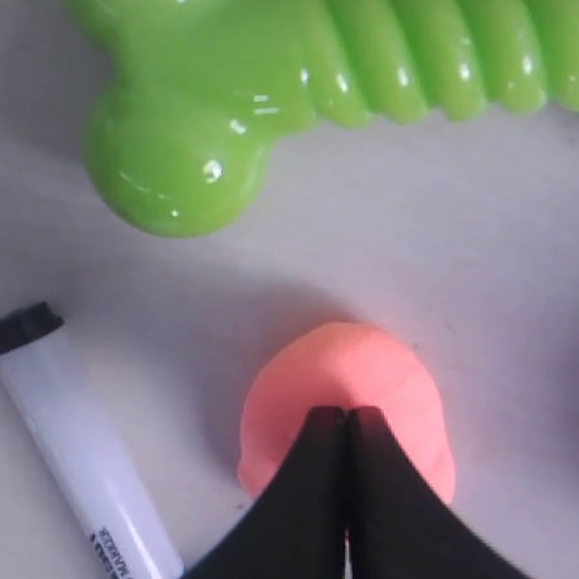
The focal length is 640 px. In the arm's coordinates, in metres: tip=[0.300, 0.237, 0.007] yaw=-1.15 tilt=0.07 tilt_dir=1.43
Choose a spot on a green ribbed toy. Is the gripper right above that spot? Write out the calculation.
Green ribbed toy: at (228, 70)
Spot straight below the gripper: (351, 397)
Offset right in the image ≈ -0.021 m
Offset up in the image ≈ 0.068 m
Image right, in the arm's axes = (cos(yaw), sin(yaw)) = (cos(-1.15), sin(-1.15)) = (0.408, -0.913)
Image up, in the arm's axes = (-sin(yaw), cos(yaw)) = (0.913, 0.408)
Move = offset right × image right + offset up × image up = -0.021 × (0.408, -0.913) + 0.068 × (0.913, 0.408) = (0.054, 0.047) m
Target = tip + move = (0.300, 0.237) + (0.054, 0.047) = (0.354, 0.284) m
Distance to move = √(0.054² + 0.047²) = 0.072 m
Lined up (within 0.02 m)? 0.072 ≥ 0.02, so no
